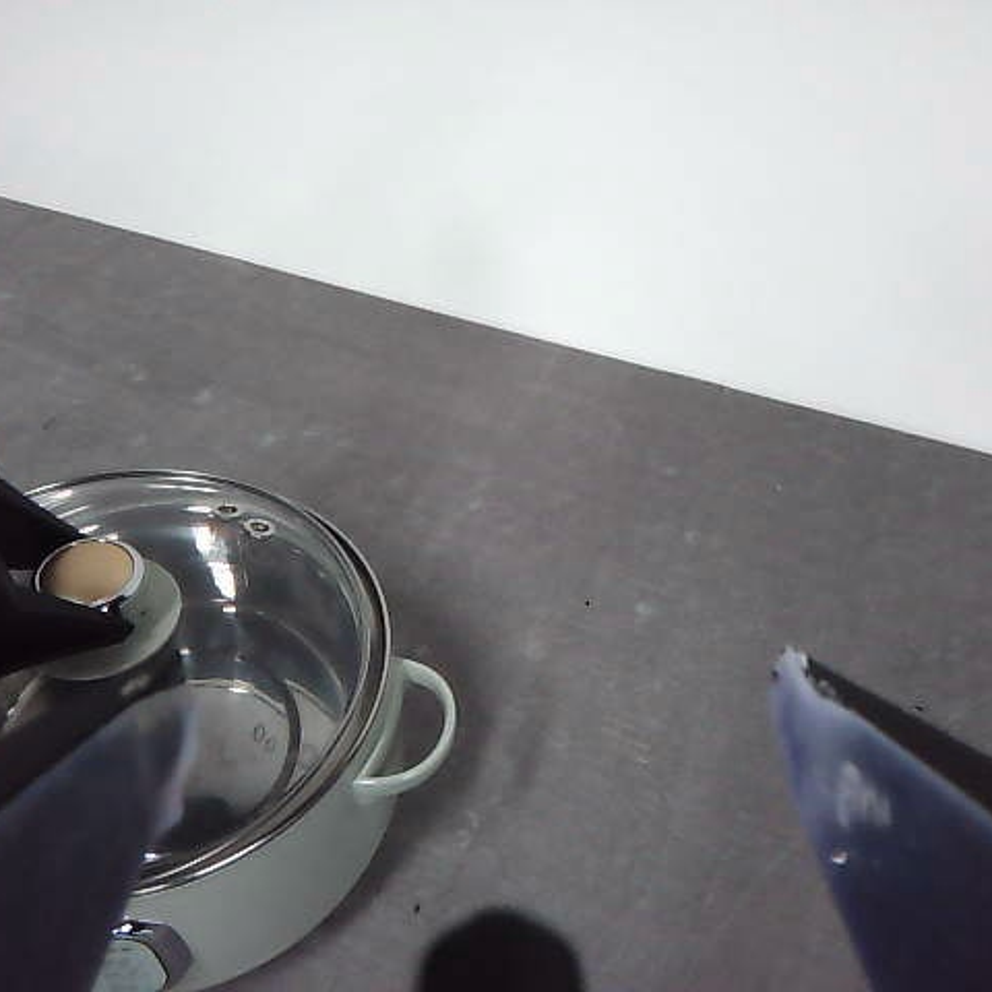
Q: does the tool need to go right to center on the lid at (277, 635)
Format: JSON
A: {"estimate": false}
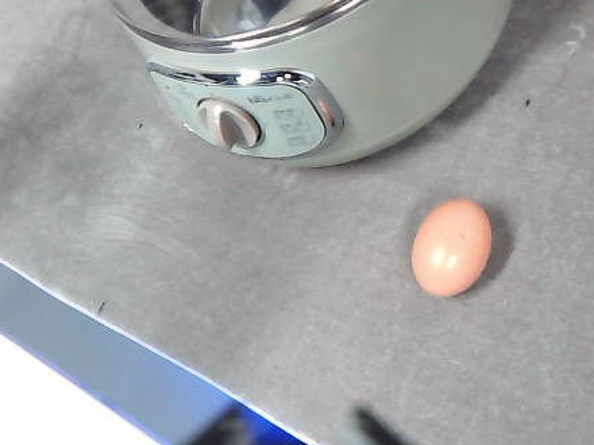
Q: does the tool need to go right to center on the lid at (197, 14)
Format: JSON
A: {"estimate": false}
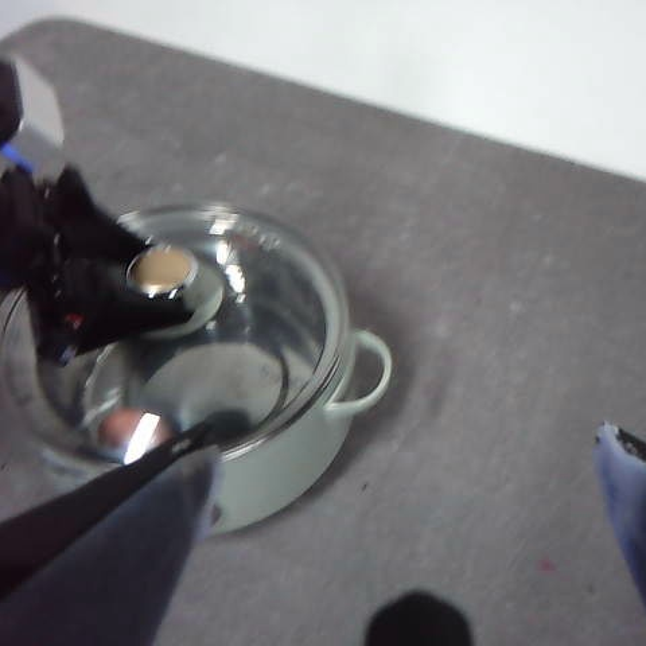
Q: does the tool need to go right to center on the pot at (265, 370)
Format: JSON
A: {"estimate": false}
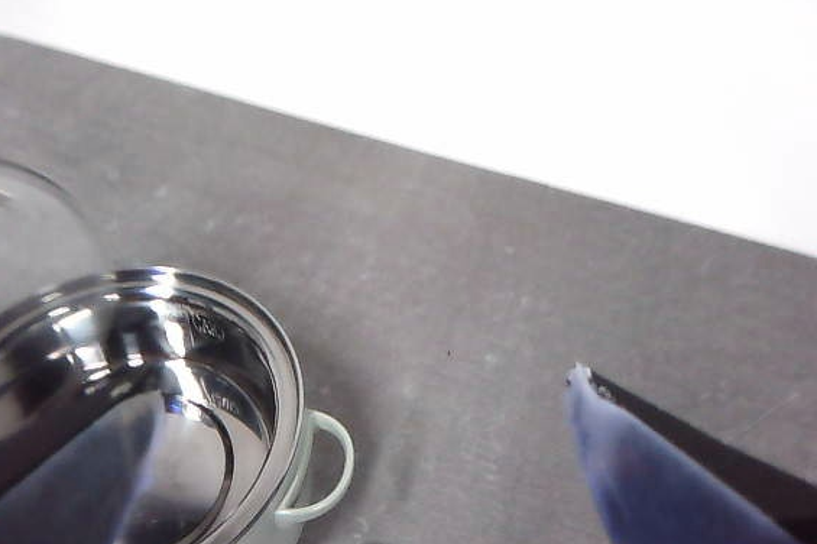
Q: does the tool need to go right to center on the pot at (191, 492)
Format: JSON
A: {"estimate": false}
